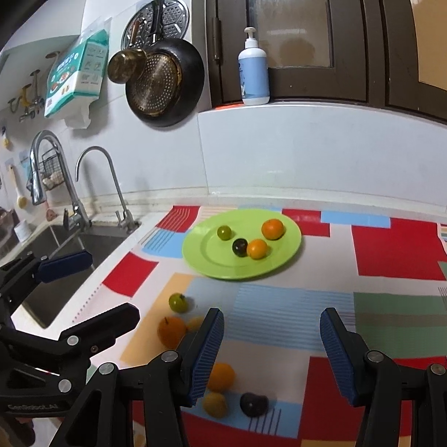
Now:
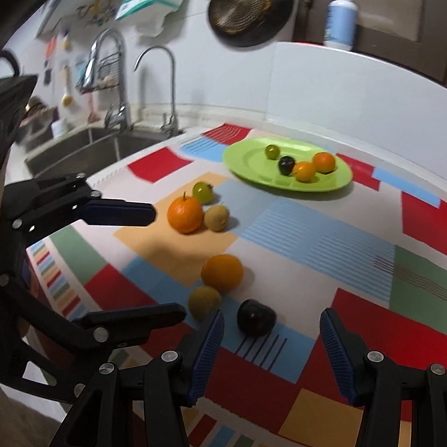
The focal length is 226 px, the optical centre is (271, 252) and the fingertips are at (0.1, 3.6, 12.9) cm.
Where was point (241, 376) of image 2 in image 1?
[257, 446]
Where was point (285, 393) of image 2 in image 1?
out of view
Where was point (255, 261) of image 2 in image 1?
[241, 358]
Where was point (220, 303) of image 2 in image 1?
[225, 401]
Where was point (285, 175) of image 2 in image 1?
[242, 256]
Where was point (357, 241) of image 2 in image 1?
[319, 304]
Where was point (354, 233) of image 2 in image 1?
[316, 296]
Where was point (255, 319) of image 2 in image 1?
[253, 406]
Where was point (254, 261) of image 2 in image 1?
[240, 358]
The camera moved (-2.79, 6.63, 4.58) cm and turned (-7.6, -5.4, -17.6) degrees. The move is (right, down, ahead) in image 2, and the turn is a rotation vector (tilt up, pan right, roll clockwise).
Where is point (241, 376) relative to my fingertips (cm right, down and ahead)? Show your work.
Same point in image 1: (257, 446)
Lens distortion: too large to triangulate
Estimated depth ≈ 13.7 cm
Right of the camera ≈ -2.1 cm
Down from the camera ≈ 8.5 cm
From the fingertips = (right, down, depth) − fingertips = (-2.1, 8.5, 13.7) − (0.1, 3.6, 12.9) = (-2.2, 4.9, 0.8) cm
Between the fingers? no
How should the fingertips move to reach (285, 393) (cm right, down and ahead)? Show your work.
Same point in image 1: out of view, so can't triangulate
Estimated depth ≈ 13.1 cm
Right of the camera ≈ 0.9 cm
Down from the camera ≈ 9.6 cm
From the fingertips = (right, down, depth) − fingertips = (0.9, 9.6, 13.1) − (0.1, 3.6, 12.9) = (0.8, 6.0, 0.2) cm
Between the fingers? no
